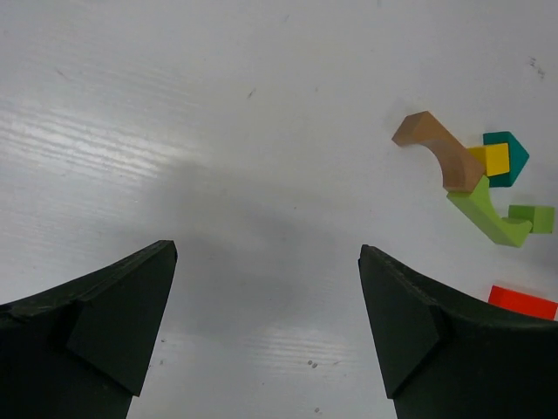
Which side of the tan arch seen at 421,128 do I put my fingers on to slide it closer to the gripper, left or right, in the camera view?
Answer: right
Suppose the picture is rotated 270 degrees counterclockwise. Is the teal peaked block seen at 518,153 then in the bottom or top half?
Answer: bottom
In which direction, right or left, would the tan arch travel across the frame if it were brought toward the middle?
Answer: left
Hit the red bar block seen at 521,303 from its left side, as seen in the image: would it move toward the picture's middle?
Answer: no
